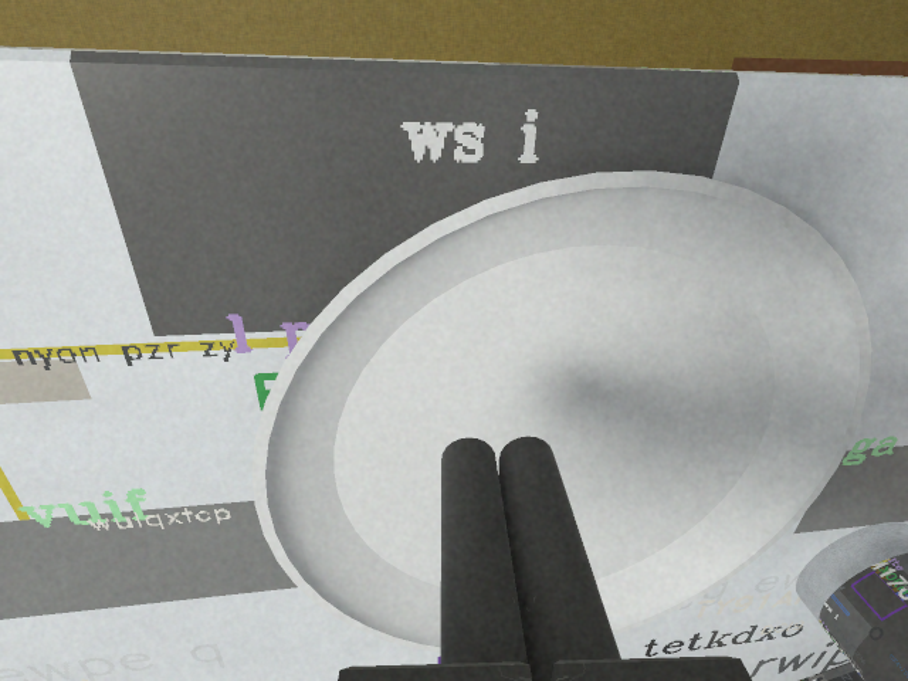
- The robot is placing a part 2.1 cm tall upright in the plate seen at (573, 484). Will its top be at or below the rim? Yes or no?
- No
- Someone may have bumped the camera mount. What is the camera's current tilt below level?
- 59°
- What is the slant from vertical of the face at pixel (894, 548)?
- 0°
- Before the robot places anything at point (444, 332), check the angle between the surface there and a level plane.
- 0°
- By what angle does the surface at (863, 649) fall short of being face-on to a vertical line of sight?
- 90°
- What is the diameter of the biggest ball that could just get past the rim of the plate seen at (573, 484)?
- 18.6 cm
